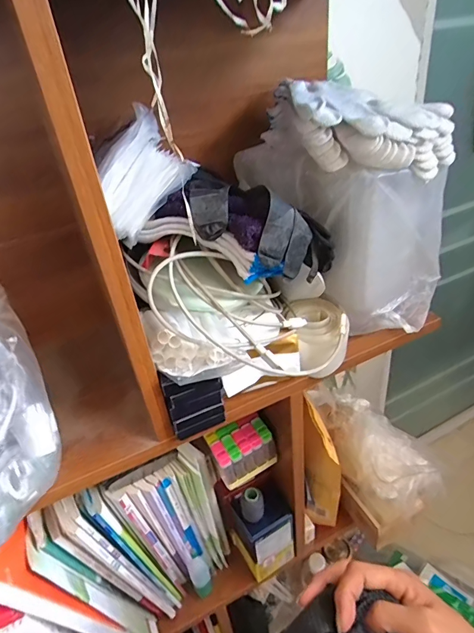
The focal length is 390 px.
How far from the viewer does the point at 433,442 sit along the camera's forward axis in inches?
67.58

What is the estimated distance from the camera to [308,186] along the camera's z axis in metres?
0.41

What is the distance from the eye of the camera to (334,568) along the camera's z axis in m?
0.34

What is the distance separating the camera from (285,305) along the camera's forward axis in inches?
18.37

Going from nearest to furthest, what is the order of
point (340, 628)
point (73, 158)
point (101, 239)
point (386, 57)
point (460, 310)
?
1. point (73, 158)
2. point (101, 239)
3. point (340, 628)
4. point (386, 57)
5. point (460, 310)

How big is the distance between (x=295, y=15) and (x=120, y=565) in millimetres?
719

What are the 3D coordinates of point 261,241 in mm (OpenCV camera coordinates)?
(22, -66, 346)

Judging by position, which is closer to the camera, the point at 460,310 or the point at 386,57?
the point at 386,57

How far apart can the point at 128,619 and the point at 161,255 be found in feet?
1.57

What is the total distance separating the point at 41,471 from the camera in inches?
12.64

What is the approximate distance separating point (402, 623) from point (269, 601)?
0.56m

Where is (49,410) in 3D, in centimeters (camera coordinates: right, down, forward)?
(-16.4, 8.3, 34.4)

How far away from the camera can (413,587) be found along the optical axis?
1.026ft

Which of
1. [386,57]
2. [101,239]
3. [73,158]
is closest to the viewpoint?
[73,158]

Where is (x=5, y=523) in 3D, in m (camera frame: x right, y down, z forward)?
(-0.169, 0.151, 0.287)

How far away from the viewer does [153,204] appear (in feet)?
1.20

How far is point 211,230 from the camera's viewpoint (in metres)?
0.36

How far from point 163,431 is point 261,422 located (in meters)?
0.18

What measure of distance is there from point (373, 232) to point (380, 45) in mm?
500

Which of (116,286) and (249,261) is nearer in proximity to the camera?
(116,286)

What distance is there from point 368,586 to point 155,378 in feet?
0.79

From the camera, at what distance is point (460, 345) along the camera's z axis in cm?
164.8

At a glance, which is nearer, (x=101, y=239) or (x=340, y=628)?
(x=101, y=239)
